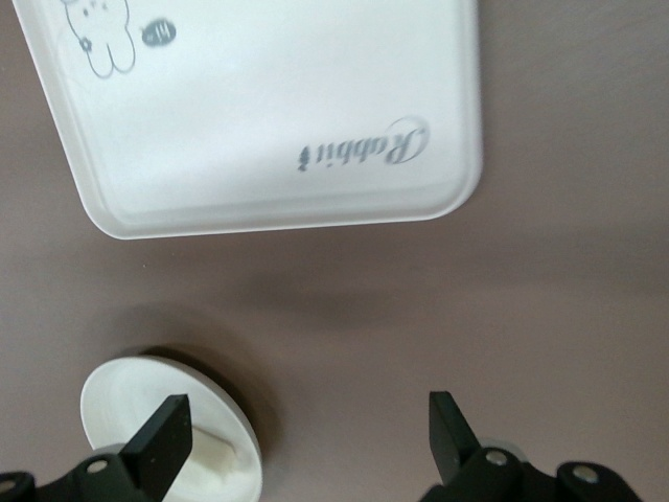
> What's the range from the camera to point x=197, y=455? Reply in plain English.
Along the camera's viewing axis, point x=197, y=455 is 15.0 in out.
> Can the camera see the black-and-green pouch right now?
no
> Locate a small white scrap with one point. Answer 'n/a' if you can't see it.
n/a
